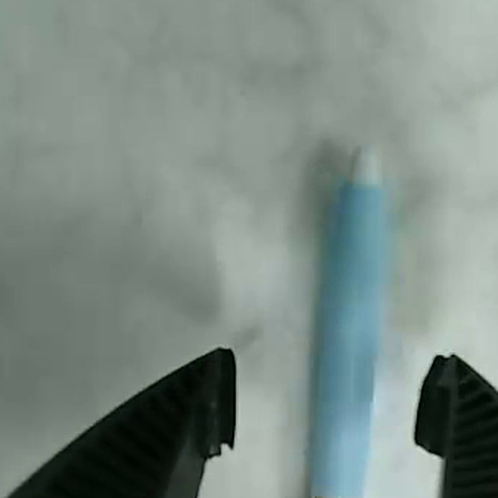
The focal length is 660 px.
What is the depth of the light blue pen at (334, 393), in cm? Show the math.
Physical size ≈ 1.6 cm
Edge pixels: (310, 391), (373, 397)
Size in pixels = √((373 − 310)² + (397 − 391)²) = 63 px
Distance = focal length × physical size ÷ size in pixels = 660 × 1.6 ÷ 63 = 16.8 cm
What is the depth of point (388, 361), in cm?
16.5
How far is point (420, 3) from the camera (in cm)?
13.8
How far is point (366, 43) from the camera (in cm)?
14.1
